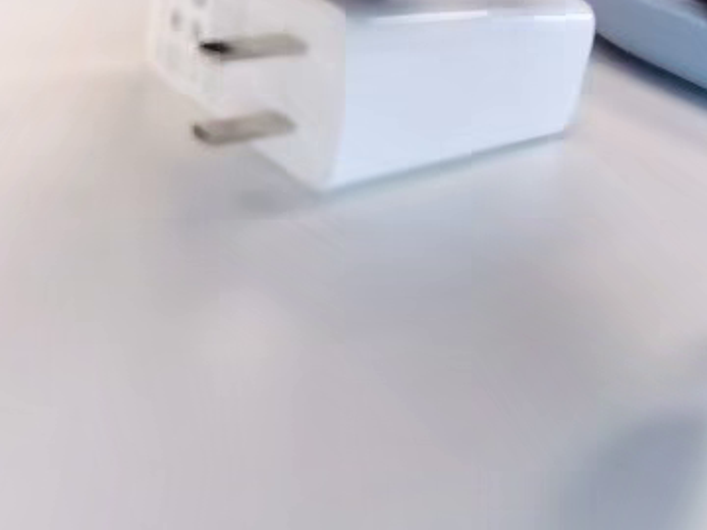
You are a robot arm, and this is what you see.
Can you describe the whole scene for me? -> A white power adapter with two flat prongs lies on its side near the top of the view, on a pale, smooth surface. Part of a bluish-grey object shows in the upper right corner. Most of the rest is bare surface with soft shadows, and the image is blurry.
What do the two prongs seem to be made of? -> They seem to be made of metal.
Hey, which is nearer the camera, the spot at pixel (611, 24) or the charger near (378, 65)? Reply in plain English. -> The charger near (378, 65) is the nearer one.
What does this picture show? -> It shows a blurry close-up of a white two-prong plug adapter lying on a pale, smooth surface.
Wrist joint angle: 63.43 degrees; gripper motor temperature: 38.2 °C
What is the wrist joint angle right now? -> The wrist joint angle is 63.43 degrees.
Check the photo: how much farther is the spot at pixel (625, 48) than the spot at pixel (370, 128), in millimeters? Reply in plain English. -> About 96 mm further away.
